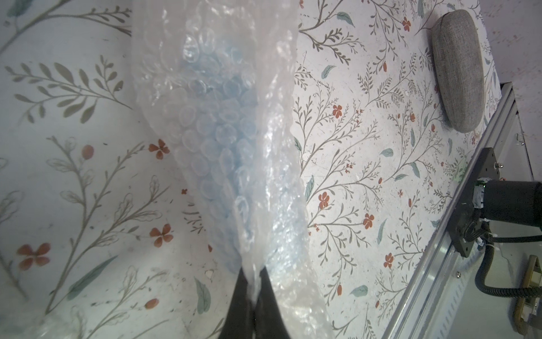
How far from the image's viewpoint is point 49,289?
102 mm

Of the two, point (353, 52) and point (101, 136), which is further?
point (353, 52)

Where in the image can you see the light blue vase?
[232, 117]

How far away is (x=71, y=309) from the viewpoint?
10.6 cm

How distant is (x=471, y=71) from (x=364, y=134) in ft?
0.68

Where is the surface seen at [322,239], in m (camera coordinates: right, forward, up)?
(0.065, 0.190, -0.067)

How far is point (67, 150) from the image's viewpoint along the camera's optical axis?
10.5 cm

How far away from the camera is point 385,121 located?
23.7cm

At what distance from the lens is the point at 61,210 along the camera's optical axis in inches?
4.09

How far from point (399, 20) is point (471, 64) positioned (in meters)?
0.13

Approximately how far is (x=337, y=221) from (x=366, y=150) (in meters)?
0.09

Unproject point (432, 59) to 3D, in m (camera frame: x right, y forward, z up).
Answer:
(0.261, 0.282, 0.152)

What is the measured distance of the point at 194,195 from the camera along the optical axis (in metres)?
0.12

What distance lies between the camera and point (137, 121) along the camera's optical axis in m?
0.12

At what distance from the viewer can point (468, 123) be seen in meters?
0.29

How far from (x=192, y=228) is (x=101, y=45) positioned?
4.68 inches

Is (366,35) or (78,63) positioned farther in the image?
(366,35)

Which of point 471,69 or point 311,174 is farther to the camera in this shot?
point 471,69
